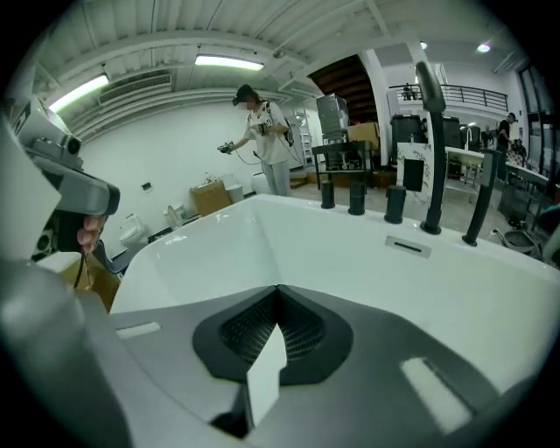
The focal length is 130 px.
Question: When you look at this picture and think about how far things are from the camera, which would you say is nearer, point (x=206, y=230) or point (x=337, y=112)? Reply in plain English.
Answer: Checking point (x=206, y=230) against point (x=337, y=112), the one with less depth is point (x=206, y=230).

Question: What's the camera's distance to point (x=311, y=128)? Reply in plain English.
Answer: From the look of it, point (x=311, y=128) is 393 cm from the camera.

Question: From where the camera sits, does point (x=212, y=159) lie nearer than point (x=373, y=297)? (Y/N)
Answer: N.

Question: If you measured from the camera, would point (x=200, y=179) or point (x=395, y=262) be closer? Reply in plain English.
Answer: Checking point (x=200, y=179) against point (x=395, y=262), the one with less depth is point (x=395, y=262).

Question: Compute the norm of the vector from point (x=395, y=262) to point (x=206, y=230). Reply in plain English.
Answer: A string stretched from point (x=395, y=262) to point (x=206, y=230) would measure 75 cm.

